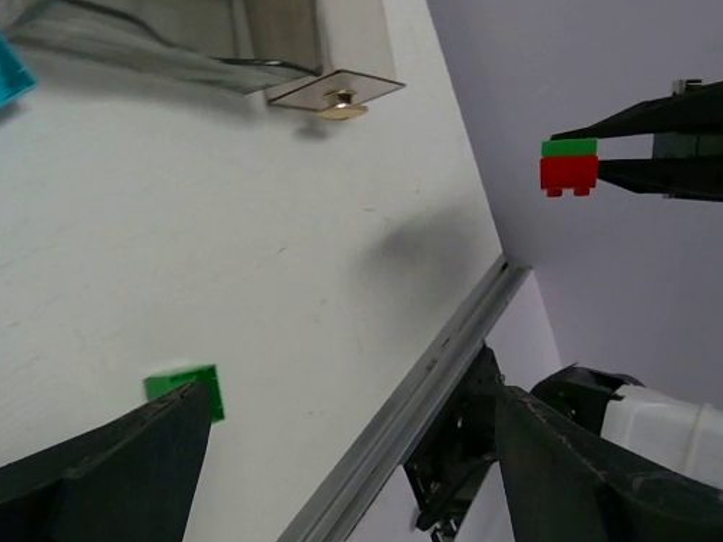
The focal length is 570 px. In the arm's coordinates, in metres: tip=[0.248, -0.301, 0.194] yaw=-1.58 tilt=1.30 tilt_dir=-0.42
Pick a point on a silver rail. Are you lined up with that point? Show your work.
Silver rail: at (367, 456)
Where the gripper would land, going straight down: (35, 416)
Error right in the picture ≈ 0.253 m
Error up in the picture ≈ -0.021 m
Picture right, in the arm's axes = (cos(yaw), sin(yaw)) = (cos(-1.58), sin(-1.58)) = (-0.009, -1.000)
Picture up, in the arm's axes = (-sin(yaw), cos(yaw)) = (1.000, -0.009)
Move = error right * picture right + error up * picture up = 0.253 * (-0.009, -1.000) + (-0.021) * (1.000, -0.009) = (-0.023, -0.253) m
Goal = tip + move = (0.248, -0.301) + (-0.023, -0.253) = (0.225, -0.554) m
Length of the move = sqrt((-0.023)^2 + (-0.253)^2) = 0.254 m
Lined up (within 0.02 m)? 0.254 >= 0.02, so no
